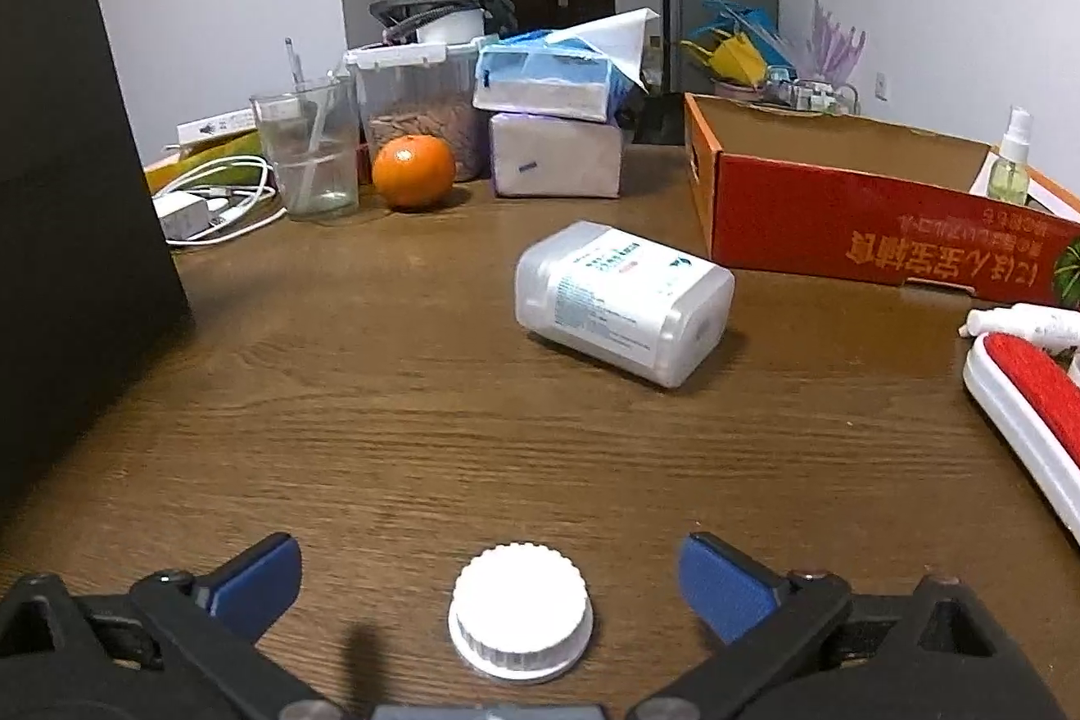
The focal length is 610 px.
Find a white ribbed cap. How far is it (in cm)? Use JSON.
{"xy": [520, 623], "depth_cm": 15.2}
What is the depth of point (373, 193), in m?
0.496
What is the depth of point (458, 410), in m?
0.252
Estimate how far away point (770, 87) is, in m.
1.868
